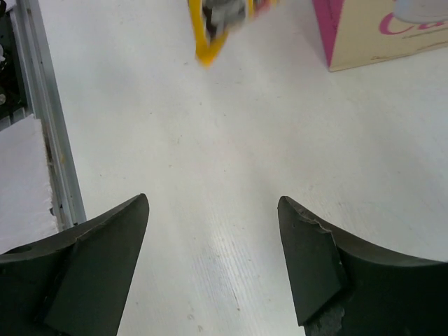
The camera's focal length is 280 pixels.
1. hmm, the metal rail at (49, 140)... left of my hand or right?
Left, judging by the image.
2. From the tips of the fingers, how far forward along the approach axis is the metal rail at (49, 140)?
Still 21.3 cm.
